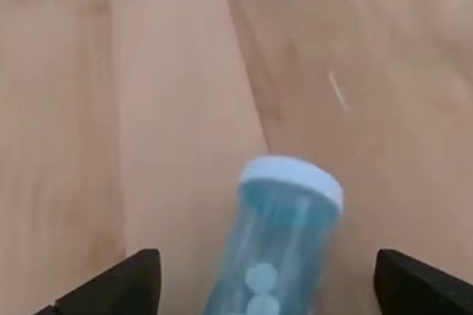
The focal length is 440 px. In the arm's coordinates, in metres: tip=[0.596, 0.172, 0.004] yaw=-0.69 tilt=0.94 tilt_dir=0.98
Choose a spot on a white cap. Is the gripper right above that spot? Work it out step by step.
White cap: at (294, 178)
Spot straight below the gripper: (274, 262)
Offset right in the picture ≈ 0.006 m
Offset up in the picture ≈ 0.014 m
Picture right, in the arm's axes = (cos(yaw), sin(yaw)) = (cos(-0.69), sin(-0.69)) = (0.771, -0.637)
Picture up, in the arm's axes = (-sin(yaw), cos(yaw)) = (0.637, 0.771)
Move = offset right · picture right + offset up · picture up = 0.006 · (0.771, -0.637) + 0.014 · (0.637, 0.771) = (0.014, 0.007) m
Target = tip + move = (0.596, 0.172) + (0.014, 0.007) = (0.610, 0.179) m
Distance to move = √(0.014² + 0.007²) = 0.016 m
Lined up (within 0.02 m)? 0.016 < 0.02, so yes
